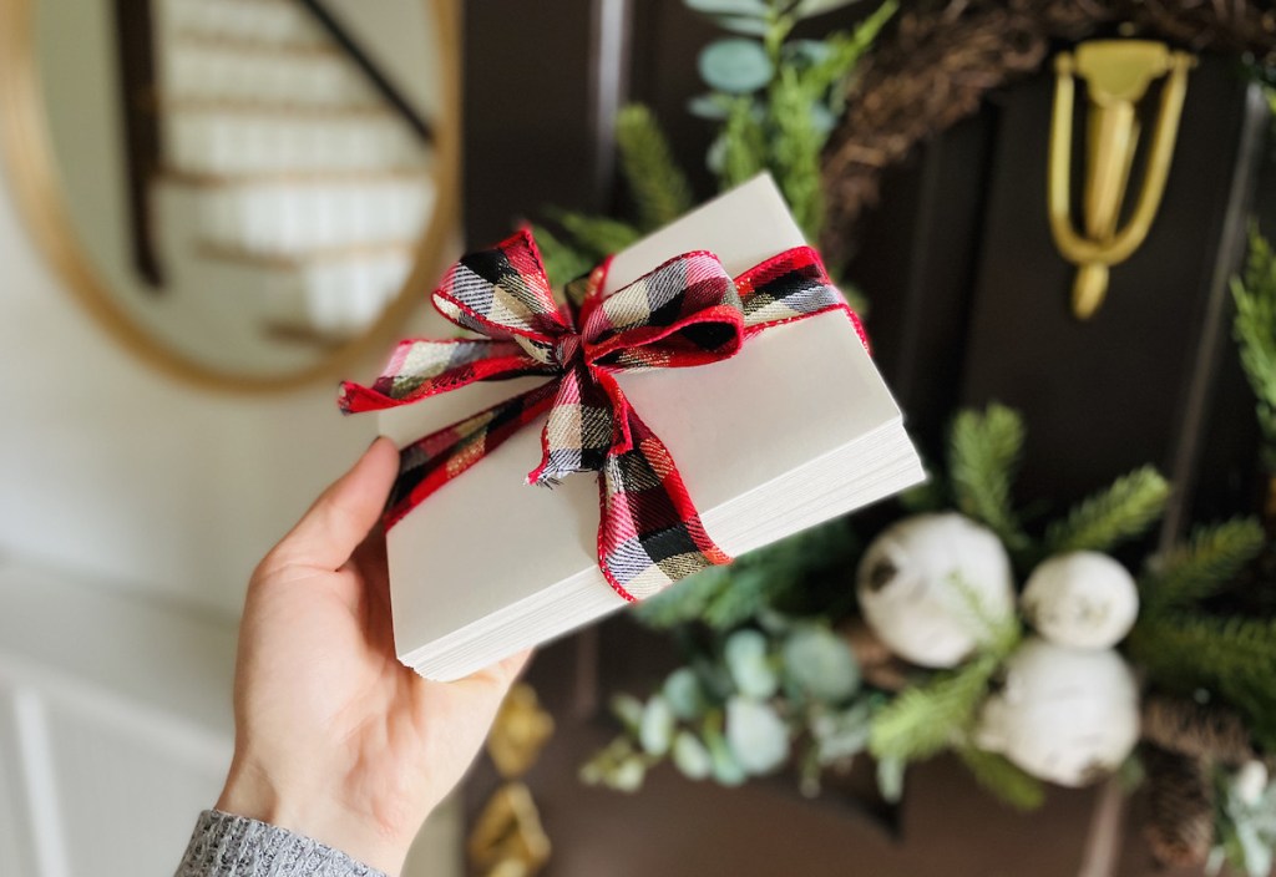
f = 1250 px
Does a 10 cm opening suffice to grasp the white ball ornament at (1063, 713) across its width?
yes
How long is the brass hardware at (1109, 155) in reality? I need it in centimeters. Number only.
15.4
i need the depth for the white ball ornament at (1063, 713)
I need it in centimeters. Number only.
66.9
